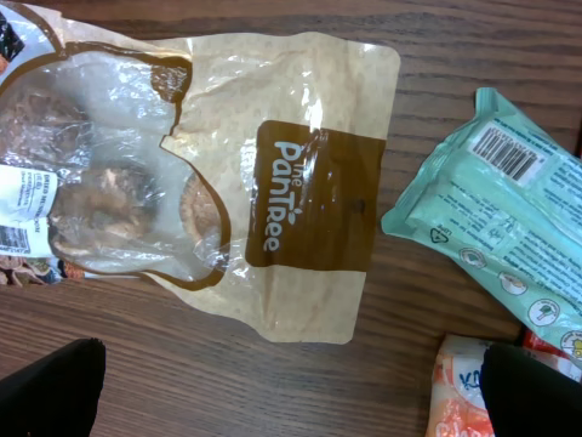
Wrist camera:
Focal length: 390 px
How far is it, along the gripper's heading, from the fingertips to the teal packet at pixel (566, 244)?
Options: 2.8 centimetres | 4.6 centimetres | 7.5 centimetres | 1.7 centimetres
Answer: 7.5 centimetres
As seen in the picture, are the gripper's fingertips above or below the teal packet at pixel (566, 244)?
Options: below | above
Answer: below
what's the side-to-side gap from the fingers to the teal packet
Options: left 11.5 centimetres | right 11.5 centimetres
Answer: right 11.5 centimetres
